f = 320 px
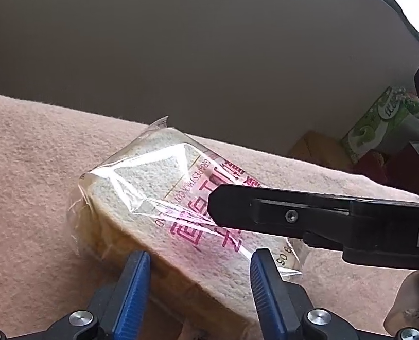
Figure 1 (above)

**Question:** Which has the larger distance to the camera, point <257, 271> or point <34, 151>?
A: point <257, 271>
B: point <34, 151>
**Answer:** B: point <34, 151>

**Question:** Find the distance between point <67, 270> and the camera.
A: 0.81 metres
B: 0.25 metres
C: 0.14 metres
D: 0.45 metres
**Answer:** C: 0.14 metres

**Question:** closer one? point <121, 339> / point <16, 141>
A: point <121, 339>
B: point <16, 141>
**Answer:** A: point <121, 339>

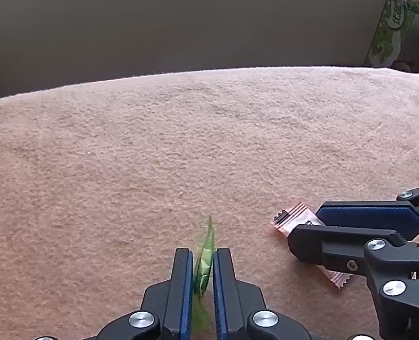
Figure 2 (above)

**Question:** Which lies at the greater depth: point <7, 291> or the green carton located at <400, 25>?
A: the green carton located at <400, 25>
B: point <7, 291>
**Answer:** A: the green carton located at <400, 25>

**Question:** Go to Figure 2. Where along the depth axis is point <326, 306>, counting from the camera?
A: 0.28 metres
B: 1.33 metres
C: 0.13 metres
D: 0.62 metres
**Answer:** C: 0.13 metres

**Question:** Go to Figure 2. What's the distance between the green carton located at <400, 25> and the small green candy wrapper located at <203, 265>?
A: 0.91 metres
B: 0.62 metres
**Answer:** A: 0.91 metres

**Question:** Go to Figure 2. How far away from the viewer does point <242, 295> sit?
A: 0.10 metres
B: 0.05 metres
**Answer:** A: 0.10 metres

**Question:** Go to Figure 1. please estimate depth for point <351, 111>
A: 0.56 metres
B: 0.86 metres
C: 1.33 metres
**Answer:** B: 0.86 metres

